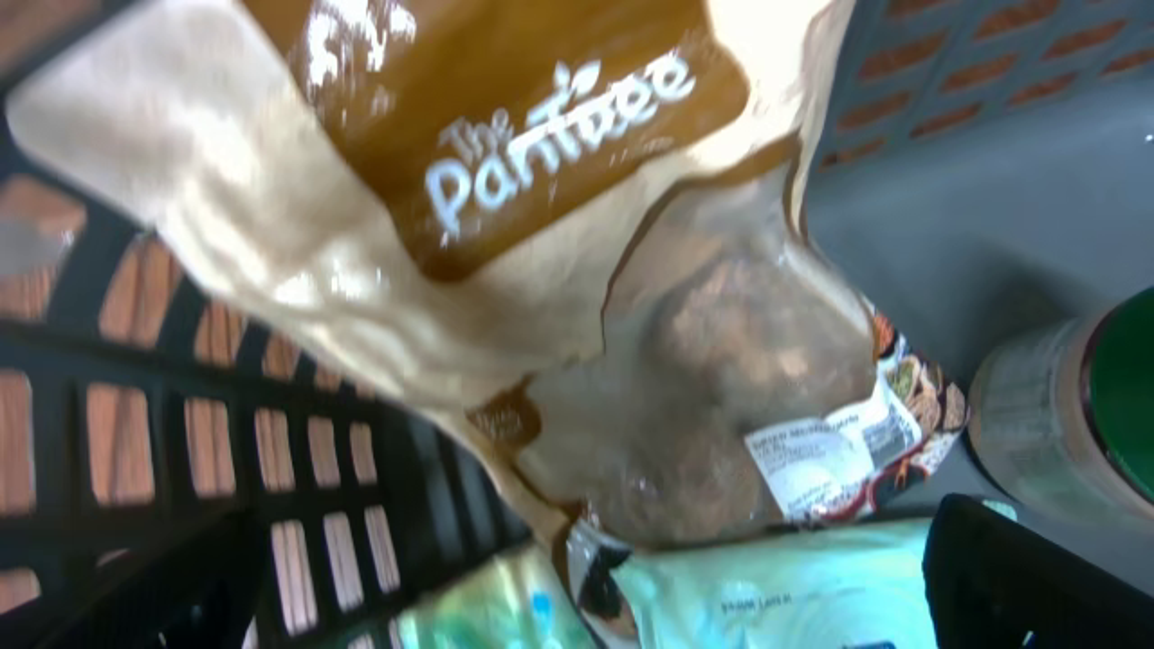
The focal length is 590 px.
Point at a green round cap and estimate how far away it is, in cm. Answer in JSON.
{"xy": [1124, 352], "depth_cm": 14.6}
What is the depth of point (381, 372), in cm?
13.7
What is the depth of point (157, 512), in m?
0.121
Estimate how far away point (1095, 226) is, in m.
0.224
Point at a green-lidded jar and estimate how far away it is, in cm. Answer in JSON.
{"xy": [1064, 384], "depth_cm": 16.2}
